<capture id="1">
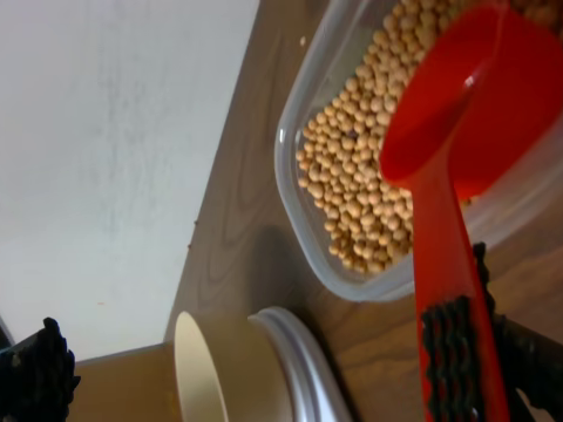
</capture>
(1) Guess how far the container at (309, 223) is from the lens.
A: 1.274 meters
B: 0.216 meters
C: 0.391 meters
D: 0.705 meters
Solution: B
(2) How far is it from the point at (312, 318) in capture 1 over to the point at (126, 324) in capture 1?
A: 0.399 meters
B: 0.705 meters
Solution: B
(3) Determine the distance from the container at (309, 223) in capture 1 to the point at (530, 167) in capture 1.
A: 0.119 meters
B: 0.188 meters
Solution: A
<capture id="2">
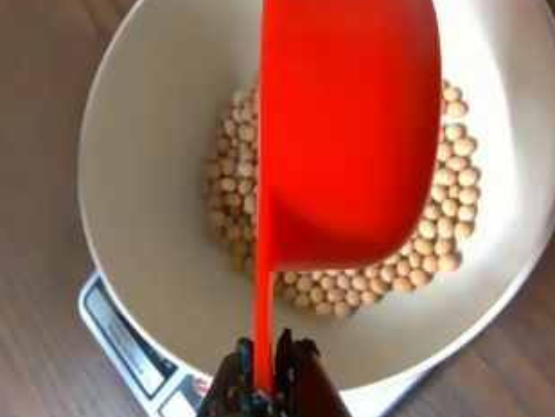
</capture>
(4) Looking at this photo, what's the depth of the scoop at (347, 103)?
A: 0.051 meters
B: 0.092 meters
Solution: B
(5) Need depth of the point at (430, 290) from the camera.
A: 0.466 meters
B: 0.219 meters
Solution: B
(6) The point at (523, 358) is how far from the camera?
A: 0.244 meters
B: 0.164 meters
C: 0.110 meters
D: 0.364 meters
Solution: A
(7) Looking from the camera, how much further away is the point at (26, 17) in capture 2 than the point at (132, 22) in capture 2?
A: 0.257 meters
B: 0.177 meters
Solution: B
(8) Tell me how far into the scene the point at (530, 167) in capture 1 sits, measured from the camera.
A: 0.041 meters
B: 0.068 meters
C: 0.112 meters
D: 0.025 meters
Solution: C
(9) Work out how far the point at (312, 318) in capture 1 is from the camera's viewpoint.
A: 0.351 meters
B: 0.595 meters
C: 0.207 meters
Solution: A
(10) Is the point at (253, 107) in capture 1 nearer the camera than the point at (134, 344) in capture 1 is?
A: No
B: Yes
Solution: B
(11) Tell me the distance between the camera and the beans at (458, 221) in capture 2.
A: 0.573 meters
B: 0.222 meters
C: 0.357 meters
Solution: B
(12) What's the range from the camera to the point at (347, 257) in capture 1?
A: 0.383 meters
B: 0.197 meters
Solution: B
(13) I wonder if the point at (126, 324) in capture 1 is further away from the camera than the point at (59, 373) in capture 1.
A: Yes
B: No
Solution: A
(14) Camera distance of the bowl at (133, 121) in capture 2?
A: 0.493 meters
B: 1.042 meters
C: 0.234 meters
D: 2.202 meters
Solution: C
